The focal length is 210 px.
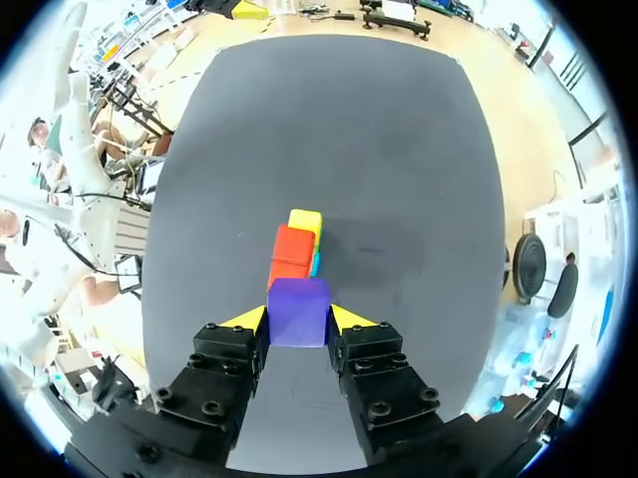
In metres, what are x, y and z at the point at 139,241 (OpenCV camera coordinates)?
(-0.557, 0.032, 0.543)

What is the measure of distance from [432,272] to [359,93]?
0.330 meters

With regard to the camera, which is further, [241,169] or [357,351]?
[241,169]

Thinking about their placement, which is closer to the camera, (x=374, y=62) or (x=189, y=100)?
(x=374, y=62)

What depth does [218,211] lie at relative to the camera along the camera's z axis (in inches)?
12.72

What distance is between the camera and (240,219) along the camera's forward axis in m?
0.315

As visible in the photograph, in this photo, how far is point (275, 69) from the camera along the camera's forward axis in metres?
0.356

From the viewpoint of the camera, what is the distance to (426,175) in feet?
0.920

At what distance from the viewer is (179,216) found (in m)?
0.335

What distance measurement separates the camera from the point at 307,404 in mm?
260

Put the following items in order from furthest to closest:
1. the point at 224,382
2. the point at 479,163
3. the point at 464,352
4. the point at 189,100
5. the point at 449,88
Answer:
the point at 189,100, the point at 449,88, the point at 479,163, the point at 464,352, the point at 224,382

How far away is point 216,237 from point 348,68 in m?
0.415

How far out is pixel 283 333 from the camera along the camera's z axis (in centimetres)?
9.2

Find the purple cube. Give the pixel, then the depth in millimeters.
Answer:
(296, 304), 89 millimeters

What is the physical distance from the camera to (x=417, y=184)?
281mm

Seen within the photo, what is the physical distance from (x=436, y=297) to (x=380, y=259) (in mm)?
107

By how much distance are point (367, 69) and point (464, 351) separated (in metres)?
0.556

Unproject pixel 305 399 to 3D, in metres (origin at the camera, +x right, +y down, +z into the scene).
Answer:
(0.000, 0.272, 0.262)
